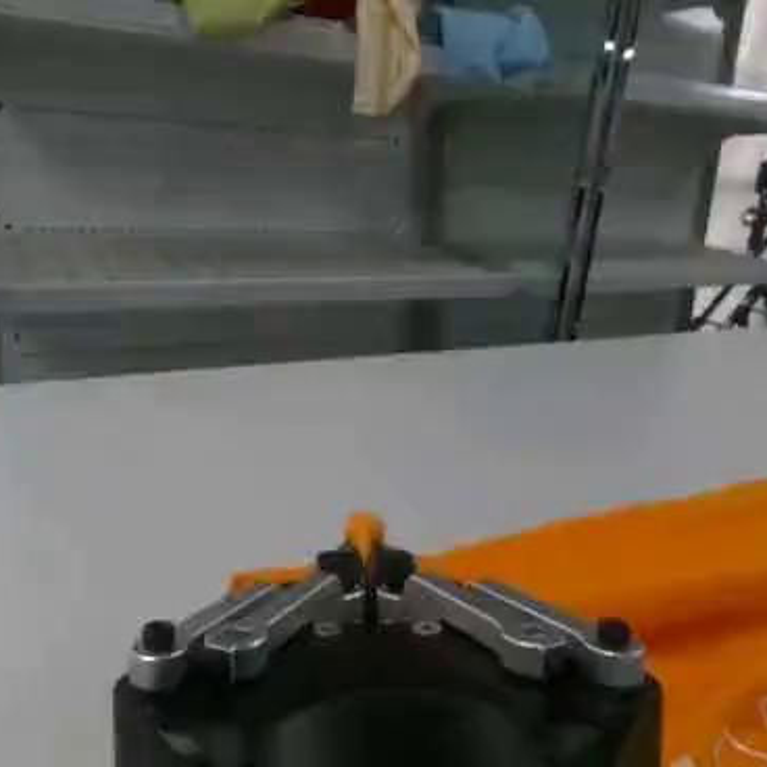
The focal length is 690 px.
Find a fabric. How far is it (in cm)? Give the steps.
Position in the image: (388, 65)
Opposite edges: (357, 56), (421, 59)
Apparent size = sqrt((421 - 357)^2 + (59 - 56)^2) = 64 px
True size ≈ 9.9 cm
Distance from the camera = focal length * true size / apparent size = 690 * 9.9 / 64 = 106.7 cm
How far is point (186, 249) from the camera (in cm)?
121.7
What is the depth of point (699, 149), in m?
1.767
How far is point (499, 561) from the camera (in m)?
0.277
